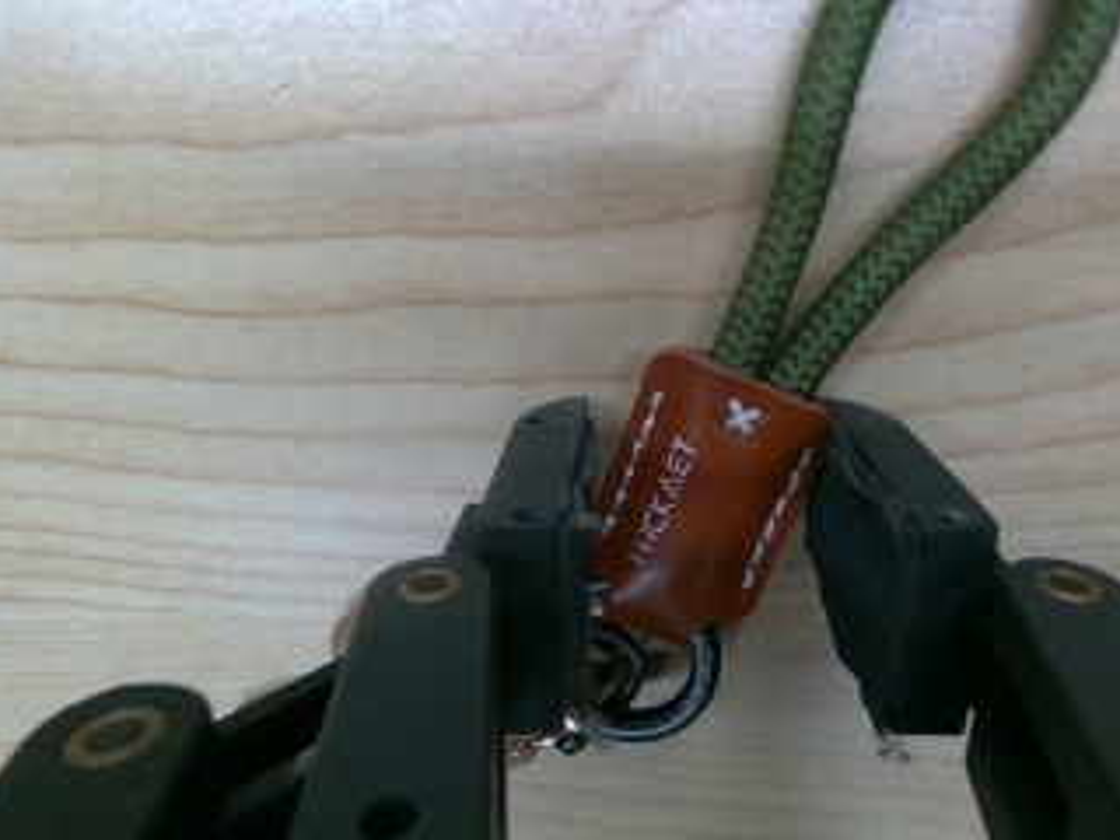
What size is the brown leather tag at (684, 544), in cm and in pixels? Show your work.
Real size: about 3.1 cm
Edge pixels: (651, 635), (745, 379)
Apparent size = sqrt((745 - 651)^2 + (635 - 379)^2) = 273 px
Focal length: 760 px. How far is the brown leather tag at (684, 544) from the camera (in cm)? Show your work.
Depth = focal length * real size / apparent size = 760 * 3.1 / 273 = 8.6 cm
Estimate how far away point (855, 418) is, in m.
0.091
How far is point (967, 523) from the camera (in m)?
0.069
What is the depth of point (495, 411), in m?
0.106
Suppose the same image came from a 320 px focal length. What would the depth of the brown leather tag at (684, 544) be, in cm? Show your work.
Depth = focal length * real size / apparent size = 320 * 3.1 / 273 = 3.6 cm
